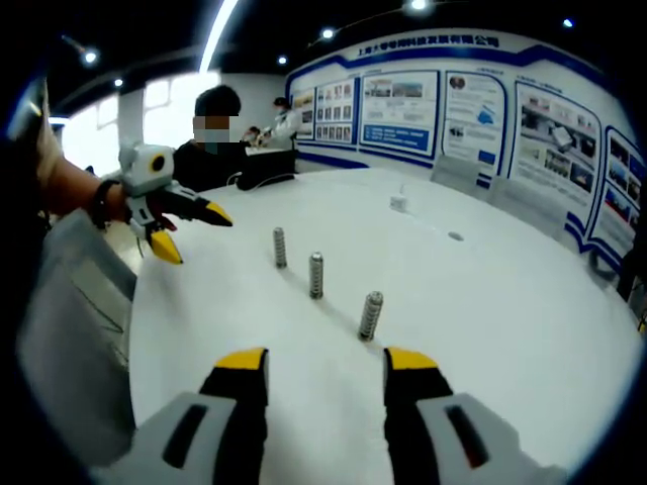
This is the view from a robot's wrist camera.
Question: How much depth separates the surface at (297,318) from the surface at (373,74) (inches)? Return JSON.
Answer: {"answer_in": 73.1}

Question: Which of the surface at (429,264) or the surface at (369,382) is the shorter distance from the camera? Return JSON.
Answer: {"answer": "surface at (369,382)"}

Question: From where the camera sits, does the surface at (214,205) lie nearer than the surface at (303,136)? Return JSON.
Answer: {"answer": true}

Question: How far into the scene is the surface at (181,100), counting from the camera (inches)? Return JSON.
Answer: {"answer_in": 106.2}

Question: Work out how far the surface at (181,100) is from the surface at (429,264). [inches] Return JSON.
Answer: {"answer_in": 194.2}

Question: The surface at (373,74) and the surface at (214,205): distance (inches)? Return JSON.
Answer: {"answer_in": 118.9}

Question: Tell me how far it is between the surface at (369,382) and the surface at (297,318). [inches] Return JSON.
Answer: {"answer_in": 4.0}

